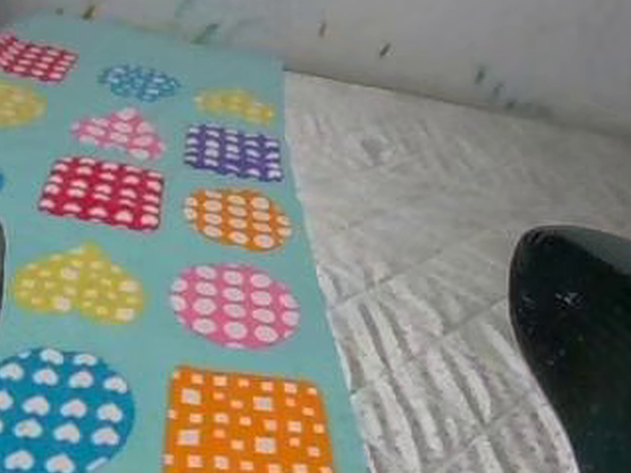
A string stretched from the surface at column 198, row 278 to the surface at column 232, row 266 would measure 5 cm.
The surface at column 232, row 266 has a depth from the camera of 83 cm.
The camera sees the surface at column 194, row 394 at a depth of 66 cm.
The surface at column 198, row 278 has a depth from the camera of 80 cm.
